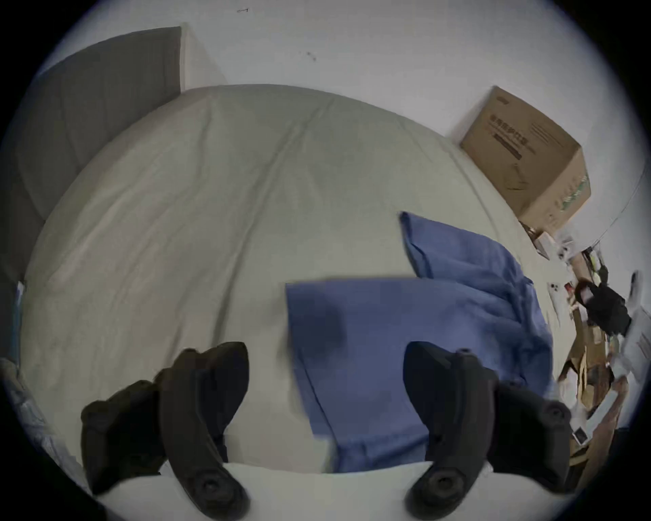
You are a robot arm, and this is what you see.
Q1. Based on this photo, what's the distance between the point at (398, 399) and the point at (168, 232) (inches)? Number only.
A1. 10.3

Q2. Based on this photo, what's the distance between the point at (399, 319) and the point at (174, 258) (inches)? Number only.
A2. 8.4

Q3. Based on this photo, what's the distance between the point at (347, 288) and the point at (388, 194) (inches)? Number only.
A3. 6.9

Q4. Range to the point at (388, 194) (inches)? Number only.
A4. 10.5

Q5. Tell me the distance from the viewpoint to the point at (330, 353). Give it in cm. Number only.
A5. 13.5

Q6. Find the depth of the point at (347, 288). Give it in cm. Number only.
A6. 16.5

